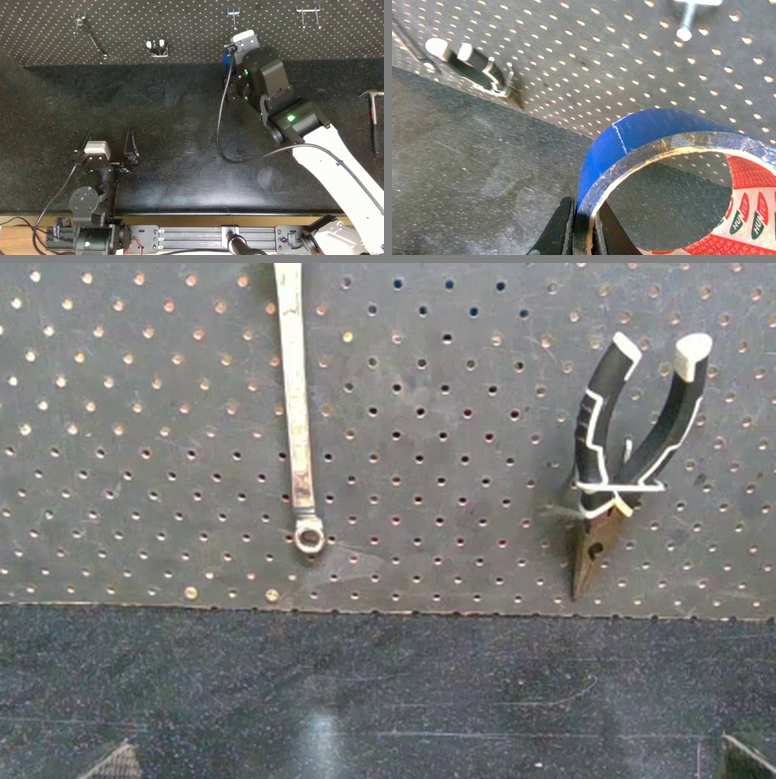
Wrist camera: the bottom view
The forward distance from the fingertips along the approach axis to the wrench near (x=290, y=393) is 24.8 centimetres.
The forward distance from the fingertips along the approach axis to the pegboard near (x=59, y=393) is 24.5 centimetres.
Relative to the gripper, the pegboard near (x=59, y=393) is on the left.
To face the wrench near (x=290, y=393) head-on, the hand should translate 8.2 centimetres left and 1.2 centimetres up.
